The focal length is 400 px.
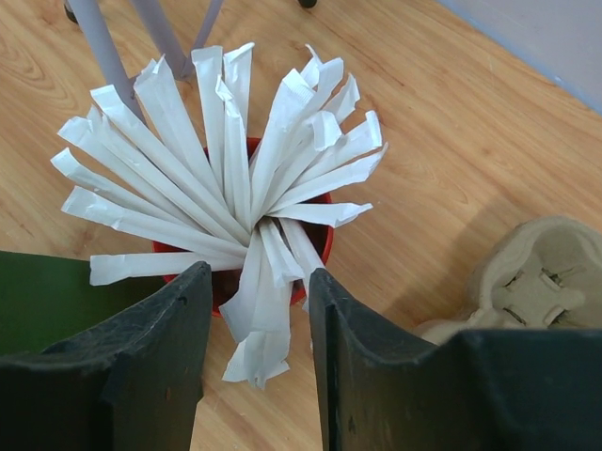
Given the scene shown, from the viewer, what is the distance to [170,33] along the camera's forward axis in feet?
1.073

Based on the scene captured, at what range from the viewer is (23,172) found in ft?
1.289

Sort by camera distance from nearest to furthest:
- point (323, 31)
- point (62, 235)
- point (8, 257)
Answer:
point (8, 257) < point (62, 235) < point (323, 31)

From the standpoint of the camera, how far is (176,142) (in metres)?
0.205

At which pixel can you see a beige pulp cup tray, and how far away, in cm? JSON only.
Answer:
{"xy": [553, 282], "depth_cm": 33.7}

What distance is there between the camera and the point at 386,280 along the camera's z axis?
1.225 ft

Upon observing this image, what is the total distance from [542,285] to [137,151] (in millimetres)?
324

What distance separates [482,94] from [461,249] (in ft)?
0.510

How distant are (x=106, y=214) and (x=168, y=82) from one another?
0.071 metres

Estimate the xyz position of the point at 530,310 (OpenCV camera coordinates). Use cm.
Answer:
(18.5, 6.9, 33.7)

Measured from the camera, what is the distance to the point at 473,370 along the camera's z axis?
3.3cm

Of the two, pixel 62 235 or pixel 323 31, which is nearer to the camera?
pixel 62 235

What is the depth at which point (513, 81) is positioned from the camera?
40.6 centimetres

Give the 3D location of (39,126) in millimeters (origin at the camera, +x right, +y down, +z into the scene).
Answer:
(-273, -104, 401)

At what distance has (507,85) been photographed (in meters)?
0.405

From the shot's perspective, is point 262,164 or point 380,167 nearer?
point 262,164

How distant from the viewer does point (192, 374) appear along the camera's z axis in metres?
0.111

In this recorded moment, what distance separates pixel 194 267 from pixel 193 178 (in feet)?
0.262
